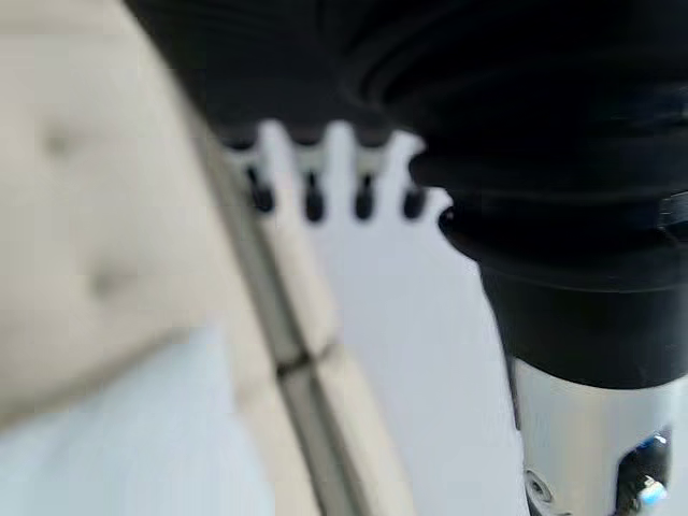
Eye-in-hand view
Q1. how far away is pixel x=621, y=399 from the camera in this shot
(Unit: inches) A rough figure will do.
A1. 4 in.

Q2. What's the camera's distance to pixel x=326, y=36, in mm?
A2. 67 mm.

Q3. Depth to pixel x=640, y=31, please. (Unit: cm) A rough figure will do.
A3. 5 cm.

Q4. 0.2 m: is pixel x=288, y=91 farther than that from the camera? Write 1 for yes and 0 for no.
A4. 0

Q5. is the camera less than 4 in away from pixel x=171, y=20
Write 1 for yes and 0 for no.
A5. 1

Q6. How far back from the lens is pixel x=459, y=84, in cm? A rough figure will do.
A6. 6 cm.

